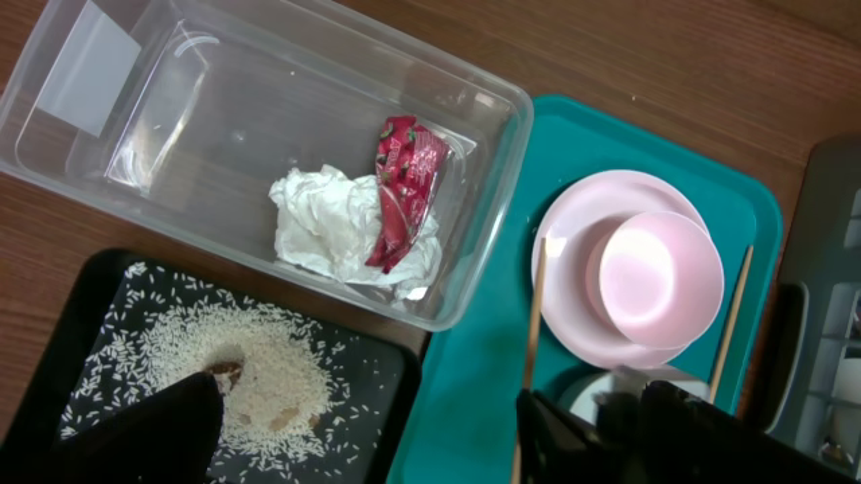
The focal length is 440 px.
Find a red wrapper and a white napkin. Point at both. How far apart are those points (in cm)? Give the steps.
Red wrapper: pixel (410, 149), depth ≈ 36.0 cm
White napkin: pixel (330, 223), depth ≈ 34.0 cm
Difference in the image plane ≈ 8.7 cm
Depth difference = 36.0 − 34.0 = 2.0 cm
Straight-line distance = √(difference in the image plane² + depth difference²) = √(8.7² + 2.0²) = 8.9 cm
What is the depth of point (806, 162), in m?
0.468
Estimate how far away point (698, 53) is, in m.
0.457
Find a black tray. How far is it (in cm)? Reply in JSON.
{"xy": [102, 284], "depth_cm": 35.3}
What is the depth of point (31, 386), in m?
0.334
